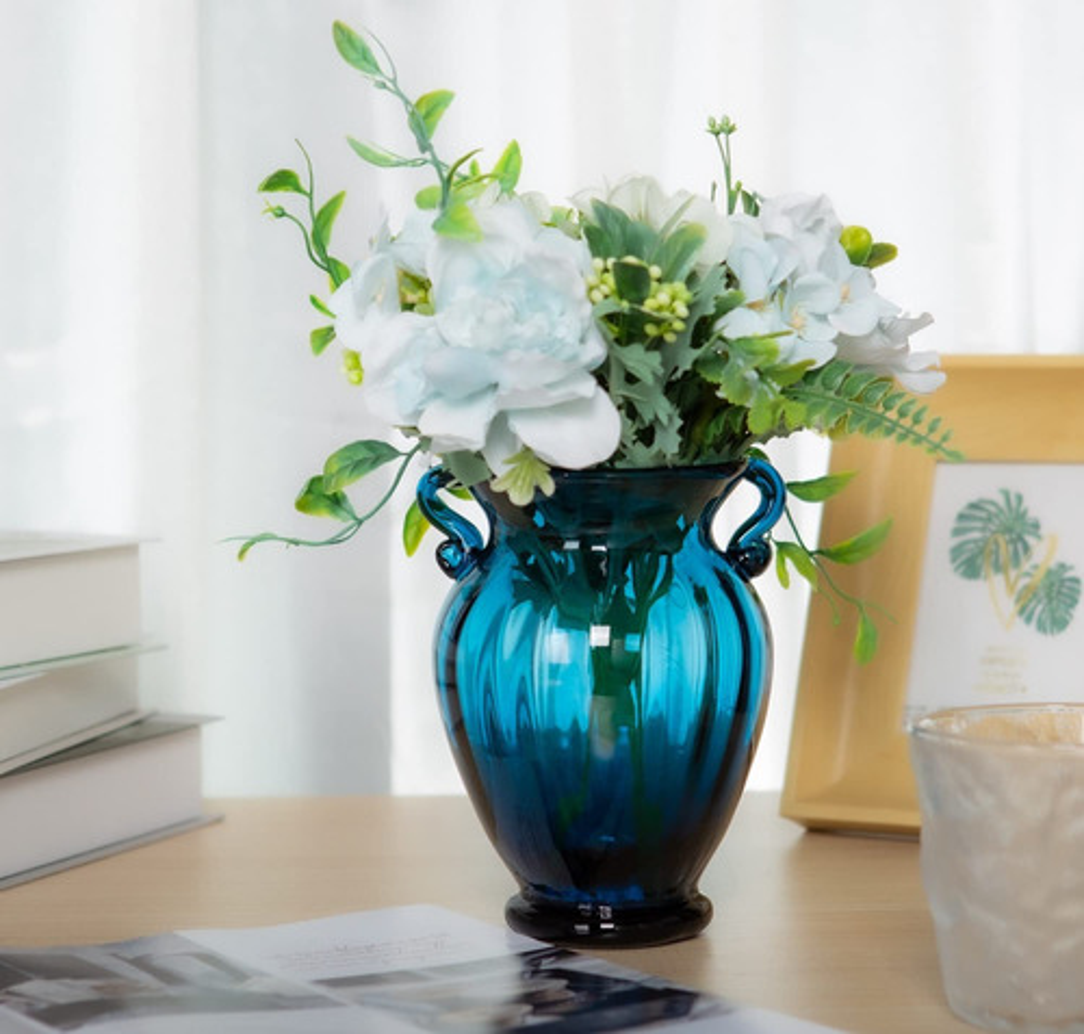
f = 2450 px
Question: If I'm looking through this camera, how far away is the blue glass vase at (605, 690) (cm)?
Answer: 106.1 centimetres

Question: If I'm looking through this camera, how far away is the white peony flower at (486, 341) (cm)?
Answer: 98.4 centimetres

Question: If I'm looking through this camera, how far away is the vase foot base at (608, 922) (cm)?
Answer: 109.0 centimetres

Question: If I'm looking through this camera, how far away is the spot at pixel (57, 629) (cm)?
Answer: 126.5 centimetres

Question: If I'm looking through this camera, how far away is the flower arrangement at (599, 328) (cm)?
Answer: 100.9 centimetres

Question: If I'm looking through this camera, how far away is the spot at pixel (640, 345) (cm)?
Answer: 101.9 centimetres

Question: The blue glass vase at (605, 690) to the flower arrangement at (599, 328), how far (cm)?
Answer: 16.1 centimetres

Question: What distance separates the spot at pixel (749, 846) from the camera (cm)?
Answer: 128.3 centimetres

